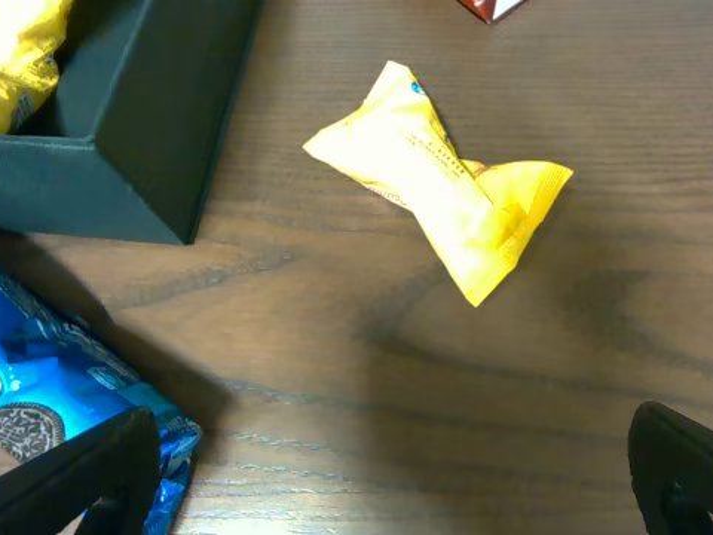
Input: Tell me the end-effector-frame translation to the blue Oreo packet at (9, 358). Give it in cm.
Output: You'd move 13.3 cm to the left, 2.8 cm down and 6.6 cm forward.
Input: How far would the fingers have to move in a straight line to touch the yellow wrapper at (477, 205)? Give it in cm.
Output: About 11.3 cm straight-line.
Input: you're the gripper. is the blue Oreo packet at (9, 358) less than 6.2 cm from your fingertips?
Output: No
